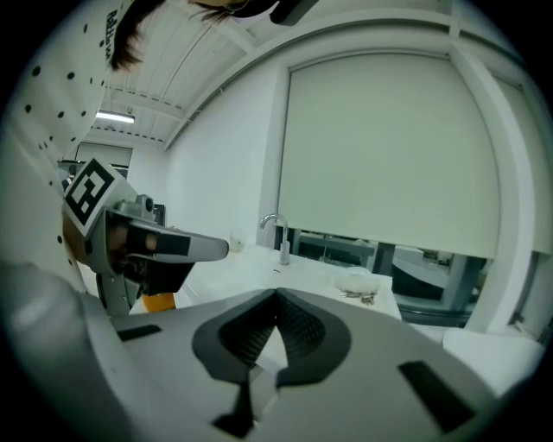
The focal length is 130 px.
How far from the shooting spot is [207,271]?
1.835ft

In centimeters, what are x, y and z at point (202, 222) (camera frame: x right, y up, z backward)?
(-79.8, 1.2, -128.1)

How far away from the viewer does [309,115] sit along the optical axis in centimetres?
80.0

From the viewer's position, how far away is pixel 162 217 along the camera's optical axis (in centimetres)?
243.6

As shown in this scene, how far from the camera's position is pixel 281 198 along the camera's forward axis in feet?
3.12

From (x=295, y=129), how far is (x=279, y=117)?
0.16 m

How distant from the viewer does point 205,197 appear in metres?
1.25

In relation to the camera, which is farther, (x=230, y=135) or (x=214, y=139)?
(x=214, y=139)

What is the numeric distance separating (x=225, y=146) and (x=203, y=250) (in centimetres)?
128.9

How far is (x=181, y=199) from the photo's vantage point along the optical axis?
169.7 cm

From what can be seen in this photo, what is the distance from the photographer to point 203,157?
132.6cm

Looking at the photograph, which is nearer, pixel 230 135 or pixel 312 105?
pixel 312 105

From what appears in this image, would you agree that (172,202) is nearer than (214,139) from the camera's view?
No

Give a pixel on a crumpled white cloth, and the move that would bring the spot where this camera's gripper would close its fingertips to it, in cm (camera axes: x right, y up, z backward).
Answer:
(356,280), offset (29.2, -15.2, -30.0)

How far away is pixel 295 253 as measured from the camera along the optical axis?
142.1cm

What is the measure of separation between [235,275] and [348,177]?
81.8cm

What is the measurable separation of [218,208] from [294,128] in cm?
92.5

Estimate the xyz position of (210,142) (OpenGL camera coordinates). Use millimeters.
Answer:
(-768, 936, -1257)
